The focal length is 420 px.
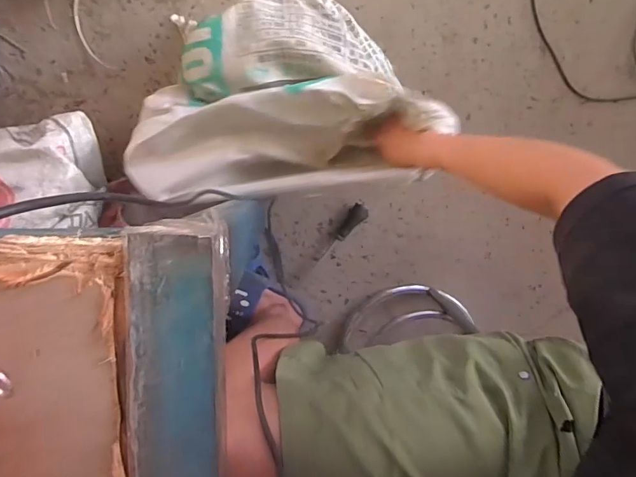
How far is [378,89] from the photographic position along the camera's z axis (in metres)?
0.589

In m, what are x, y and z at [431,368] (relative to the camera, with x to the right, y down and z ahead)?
(0.121, 0.137, 0.446)

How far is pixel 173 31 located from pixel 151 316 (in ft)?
2.904

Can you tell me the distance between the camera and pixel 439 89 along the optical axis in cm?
95.8

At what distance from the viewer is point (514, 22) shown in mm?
975

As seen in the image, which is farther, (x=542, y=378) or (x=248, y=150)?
(x=248, y=150)

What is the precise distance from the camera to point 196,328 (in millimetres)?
213

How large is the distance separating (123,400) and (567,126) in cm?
112.7

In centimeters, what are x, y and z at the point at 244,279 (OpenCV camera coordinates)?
(-14.7, 8.1, 86.5)

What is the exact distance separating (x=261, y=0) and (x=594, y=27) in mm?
863

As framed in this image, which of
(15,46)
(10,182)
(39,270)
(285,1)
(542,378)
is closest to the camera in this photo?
(39,270)

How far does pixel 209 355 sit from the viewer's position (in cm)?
21.8

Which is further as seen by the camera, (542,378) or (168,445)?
(542,378)

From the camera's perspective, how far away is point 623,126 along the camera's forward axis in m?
0.981

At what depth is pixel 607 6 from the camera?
3.228ft

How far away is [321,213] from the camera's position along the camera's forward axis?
0.973 m

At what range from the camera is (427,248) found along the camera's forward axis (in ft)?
3.482

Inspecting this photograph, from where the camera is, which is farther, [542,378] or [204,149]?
[204,149]

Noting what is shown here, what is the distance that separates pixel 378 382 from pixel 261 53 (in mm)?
537

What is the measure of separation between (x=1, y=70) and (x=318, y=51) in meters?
0.683

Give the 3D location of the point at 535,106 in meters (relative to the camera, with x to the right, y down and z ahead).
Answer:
(0.546, -0.332, 1.000)

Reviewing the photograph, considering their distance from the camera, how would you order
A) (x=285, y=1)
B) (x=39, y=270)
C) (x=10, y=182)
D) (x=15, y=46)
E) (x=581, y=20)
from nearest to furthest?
(x=39, y=270)
(x=10, y=182)
(x=285, y=1)
(x=15, y=46)
(x=581, y=20)

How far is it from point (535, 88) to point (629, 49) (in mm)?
282
